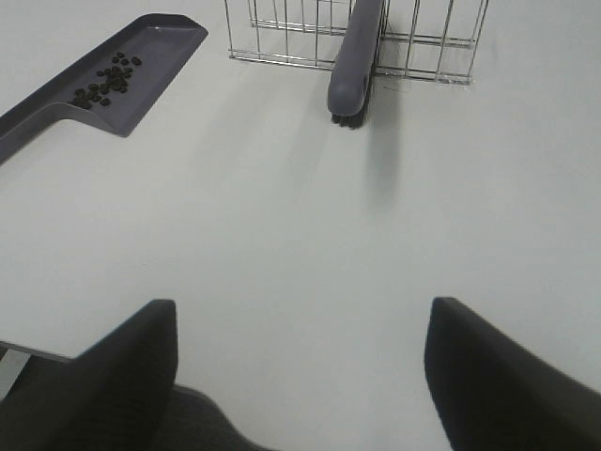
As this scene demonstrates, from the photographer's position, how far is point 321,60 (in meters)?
0.59

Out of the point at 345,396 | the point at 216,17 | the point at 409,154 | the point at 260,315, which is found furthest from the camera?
the point at 216,17

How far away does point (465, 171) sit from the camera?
47.3 cm

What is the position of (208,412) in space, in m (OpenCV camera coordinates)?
(-0.065, 0.144, 0.334)

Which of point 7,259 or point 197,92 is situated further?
point 197,92

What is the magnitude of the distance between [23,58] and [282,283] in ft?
1.57

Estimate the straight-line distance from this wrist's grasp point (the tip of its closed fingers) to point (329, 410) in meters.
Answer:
0.24

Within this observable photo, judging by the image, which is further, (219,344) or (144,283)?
(144,283)

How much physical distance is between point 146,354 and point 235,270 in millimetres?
311

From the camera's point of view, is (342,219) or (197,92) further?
(197,92)

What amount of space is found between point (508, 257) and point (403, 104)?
21.9 centimetres

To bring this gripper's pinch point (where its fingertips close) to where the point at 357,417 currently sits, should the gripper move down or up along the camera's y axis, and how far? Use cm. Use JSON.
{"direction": "down", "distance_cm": 11.4}

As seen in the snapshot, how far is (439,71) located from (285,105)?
0.20 meters

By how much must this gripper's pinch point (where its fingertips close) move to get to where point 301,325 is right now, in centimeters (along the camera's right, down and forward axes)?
(0.1, 6.1, 25.2)

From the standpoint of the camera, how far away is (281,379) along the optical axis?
0.35 m

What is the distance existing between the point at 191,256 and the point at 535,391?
1.199 feet

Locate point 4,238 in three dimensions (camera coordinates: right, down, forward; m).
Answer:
(-0.272, 0.026, 0.435)

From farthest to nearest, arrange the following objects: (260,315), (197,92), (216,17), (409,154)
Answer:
(216,17)
(197,92)
(409,154)
(260,315)

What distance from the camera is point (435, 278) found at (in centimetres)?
39.6

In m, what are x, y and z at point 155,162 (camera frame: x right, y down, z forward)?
(-0.152, -0.049, 0.492)

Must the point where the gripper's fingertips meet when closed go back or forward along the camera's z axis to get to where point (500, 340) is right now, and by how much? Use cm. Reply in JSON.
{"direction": "back", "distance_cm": 2.4}

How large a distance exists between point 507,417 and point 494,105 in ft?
1.68

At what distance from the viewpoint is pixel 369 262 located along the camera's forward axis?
408 mm

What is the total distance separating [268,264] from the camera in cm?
40.9

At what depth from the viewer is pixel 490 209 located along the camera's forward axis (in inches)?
17.41

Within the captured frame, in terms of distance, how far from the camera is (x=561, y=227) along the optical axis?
0.43 meters

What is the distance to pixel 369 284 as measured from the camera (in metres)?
0.40
